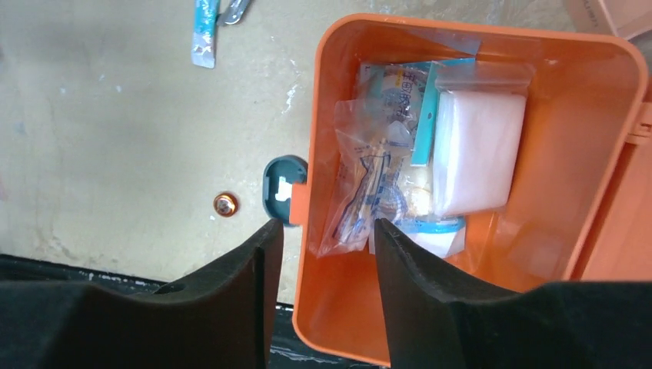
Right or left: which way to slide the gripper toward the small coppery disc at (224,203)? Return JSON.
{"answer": "left"}
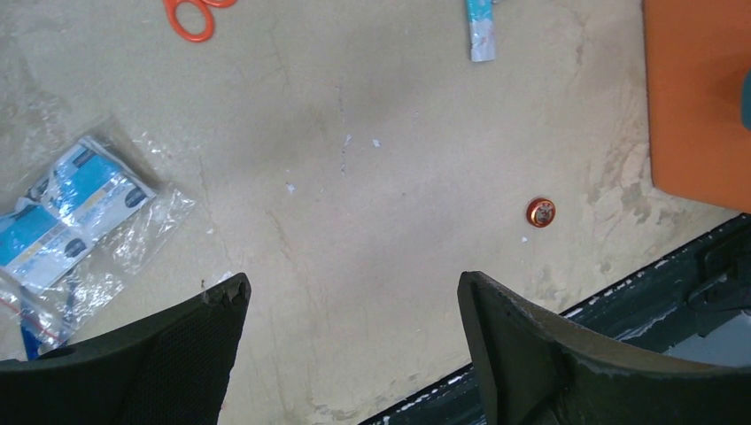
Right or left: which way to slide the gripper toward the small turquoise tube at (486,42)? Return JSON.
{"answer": "right"}
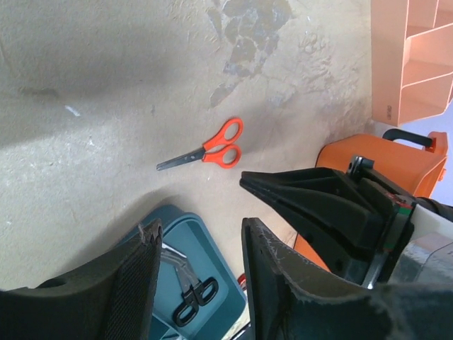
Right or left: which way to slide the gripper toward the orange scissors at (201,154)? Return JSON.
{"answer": "left"}
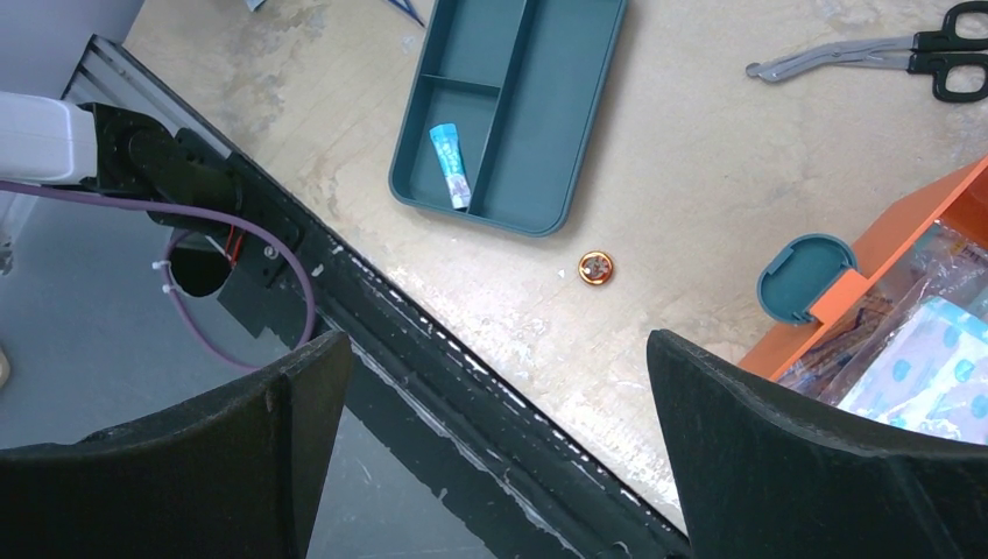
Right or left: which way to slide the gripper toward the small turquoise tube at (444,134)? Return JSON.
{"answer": "left"}
